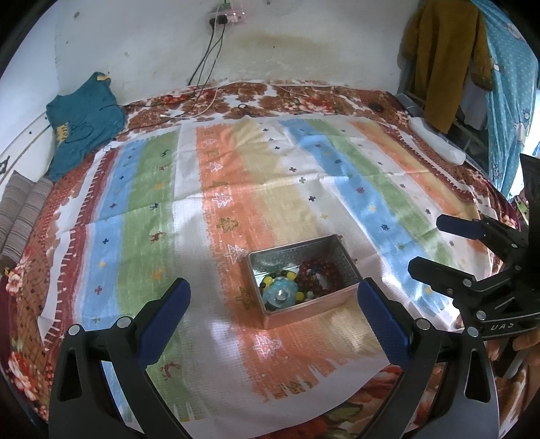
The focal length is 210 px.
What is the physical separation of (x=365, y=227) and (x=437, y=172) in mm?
587

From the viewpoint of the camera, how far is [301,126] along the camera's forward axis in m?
0.714

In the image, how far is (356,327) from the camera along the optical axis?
261 mm

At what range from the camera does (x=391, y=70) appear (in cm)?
94.4

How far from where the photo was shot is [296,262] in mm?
332

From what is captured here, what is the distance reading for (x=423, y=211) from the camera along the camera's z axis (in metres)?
0.469

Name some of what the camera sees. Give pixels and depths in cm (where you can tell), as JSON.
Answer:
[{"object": "teal garment", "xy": [84, 122]}, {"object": "floral bedspread", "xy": [303, 95], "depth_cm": 89.5}, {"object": "striped cloth", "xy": [236, 189], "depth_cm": 44.9}, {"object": "small metal tin", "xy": [332, 244], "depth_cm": 31.8}]

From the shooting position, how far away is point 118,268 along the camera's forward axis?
0.292 meters

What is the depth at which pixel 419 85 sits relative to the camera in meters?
0.852

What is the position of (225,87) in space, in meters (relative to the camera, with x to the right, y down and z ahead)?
(-0.240, -0.667, 0.852)

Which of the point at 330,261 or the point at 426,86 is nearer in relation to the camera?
the point at 330,261

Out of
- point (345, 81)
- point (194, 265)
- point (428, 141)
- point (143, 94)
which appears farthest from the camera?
point (345, 81)

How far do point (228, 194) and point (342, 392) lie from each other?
408 mm

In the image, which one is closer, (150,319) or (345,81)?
(150,319)

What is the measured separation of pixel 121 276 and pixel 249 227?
261 millimetres

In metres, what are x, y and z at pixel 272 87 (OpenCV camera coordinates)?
(-0.006, -0.681, 0.887)

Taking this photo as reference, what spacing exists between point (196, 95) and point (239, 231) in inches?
32.86

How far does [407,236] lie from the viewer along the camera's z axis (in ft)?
1.328
